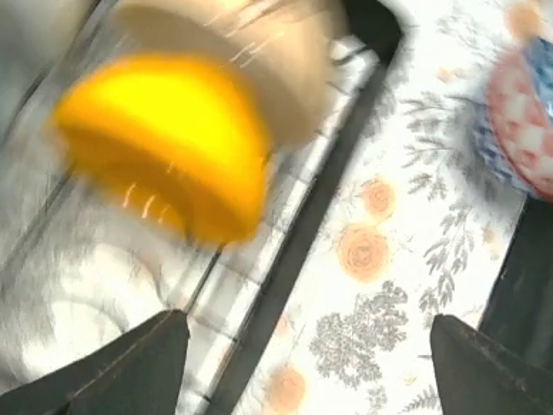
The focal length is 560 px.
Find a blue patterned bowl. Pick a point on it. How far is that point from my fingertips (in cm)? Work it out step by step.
Where the fingertips would meet: pixel (307, 325), depth ≈ 14.9 cm
Blue patterned bowl: pixel (543, 130), depth ≈ 35.7 cm
Ahead = object depth - fingertip depth = 35.7 - 14.9 = 20.8 cm
Right of the fingertips ≈ 15.0 cm
Down from the fingertips ≈ -10.0 cm
Straight-line distance = √(ahead² + right² + down²) = √(20.8² + 15.0² + (-10.0)²) = 27.5 cm
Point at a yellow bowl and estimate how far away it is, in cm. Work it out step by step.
Location: (163, 130)
Edges: (62, 140), (266, 154)
Size in the image = √((266 - 62)² + (154 - 140)²) = 204 px
Physical size ≈ 9.1 cm
Depth = focal length × physical size / size in the image = 560 × 9.1 / 204 = 25.0 cm
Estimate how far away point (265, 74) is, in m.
0.249
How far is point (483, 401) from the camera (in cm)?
10.5
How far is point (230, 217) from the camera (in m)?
0.255
